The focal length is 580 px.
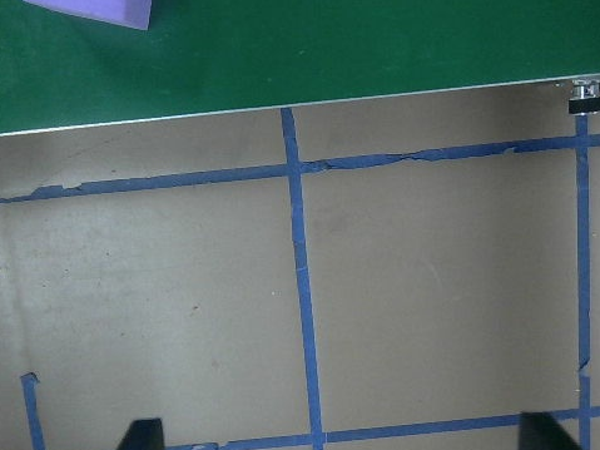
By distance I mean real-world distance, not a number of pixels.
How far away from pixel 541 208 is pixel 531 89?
101 mm

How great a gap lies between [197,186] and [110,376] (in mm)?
190

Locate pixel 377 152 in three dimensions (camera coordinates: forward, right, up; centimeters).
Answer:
(48.8, 6.5, 6.1)

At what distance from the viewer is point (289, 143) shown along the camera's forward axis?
48.6cm

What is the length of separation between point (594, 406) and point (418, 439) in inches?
6.41

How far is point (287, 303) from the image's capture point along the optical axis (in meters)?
0.510

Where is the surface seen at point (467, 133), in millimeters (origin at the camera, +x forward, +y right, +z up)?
(487, 141, 77)

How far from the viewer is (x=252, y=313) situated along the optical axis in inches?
20.12

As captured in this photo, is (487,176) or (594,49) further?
(487,176)

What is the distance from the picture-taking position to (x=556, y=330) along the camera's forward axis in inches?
20.42

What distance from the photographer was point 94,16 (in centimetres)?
35.7

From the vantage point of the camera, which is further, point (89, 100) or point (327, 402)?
point (327, 402)

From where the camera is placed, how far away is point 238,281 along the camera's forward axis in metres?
0.506

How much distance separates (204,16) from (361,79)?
0.115 m

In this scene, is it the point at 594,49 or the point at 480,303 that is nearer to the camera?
the point at 594,49

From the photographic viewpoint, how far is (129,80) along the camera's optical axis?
398 mm

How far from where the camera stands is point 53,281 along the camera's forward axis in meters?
0.503

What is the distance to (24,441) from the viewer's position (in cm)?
52.9

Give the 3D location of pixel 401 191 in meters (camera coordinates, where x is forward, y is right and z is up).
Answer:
(0.495, 0.087, 0.029)

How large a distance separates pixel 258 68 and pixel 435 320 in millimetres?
270

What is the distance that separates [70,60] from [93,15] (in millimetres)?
53
